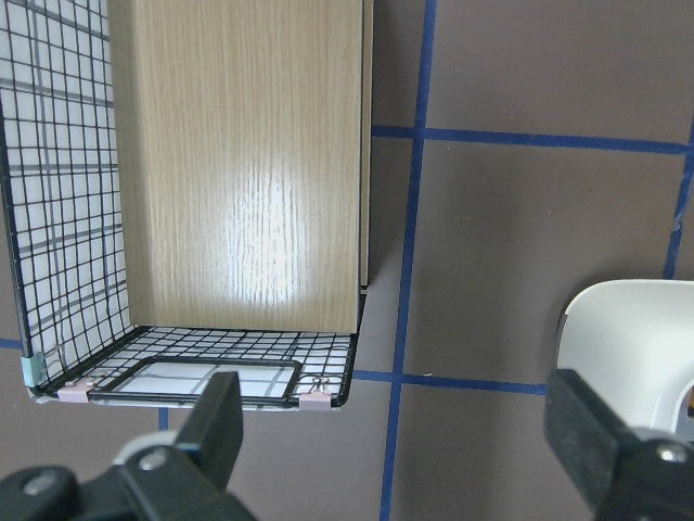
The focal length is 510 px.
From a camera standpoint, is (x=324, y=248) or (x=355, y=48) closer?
(x=355, y=48)

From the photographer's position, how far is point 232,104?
329 millimetres

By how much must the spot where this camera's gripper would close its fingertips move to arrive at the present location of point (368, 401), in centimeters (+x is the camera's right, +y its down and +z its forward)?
(0.1, 10.5, 35.3)

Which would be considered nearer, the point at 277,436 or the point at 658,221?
the point at 658,221

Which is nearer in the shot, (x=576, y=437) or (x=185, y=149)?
(x=576, y=437)

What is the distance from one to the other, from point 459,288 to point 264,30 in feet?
0.929

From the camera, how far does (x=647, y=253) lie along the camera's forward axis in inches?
18.25

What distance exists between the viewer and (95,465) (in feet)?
1.798

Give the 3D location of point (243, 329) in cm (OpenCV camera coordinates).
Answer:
(-8.3, 5.2, 37.3)

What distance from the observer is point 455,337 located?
49.1 centimetres

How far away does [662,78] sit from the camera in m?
0.433

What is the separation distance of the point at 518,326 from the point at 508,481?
16.6cm

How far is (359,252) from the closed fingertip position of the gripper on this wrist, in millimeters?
182

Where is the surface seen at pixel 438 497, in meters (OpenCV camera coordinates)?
(0.086, 0.248, 0.527)

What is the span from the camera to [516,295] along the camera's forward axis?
480 millimetres

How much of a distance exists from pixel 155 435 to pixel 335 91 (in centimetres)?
41.4

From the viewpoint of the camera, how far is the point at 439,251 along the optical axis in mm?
476

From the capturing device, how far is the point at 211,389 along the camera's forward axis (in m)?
0.130

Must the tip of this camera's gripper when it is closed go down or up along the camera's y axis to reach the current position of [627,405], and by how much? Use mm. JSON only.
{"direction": "down", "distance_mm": 65}

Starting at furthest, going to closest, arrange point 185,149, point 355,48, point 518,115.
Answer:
point 518,115 > point 185,149 > point 355,48

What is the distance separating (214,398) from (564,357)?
0.414 meters

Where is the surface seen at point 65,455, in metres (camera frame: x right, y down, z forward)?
(-0.315, 0.213, 0.548)

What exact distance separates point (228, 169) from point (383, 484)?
36.9 cm

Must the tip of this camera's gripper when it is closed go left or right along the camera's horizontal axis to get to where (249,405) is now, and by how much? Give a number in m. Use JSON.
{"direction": "left", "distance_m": 0.063}

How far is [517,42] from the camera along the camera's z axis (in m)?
0.435

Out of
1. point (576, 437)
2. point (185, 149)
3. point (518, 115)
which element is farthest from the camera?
point (518, 115)

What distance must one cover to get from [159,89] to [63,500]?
0.968 ft
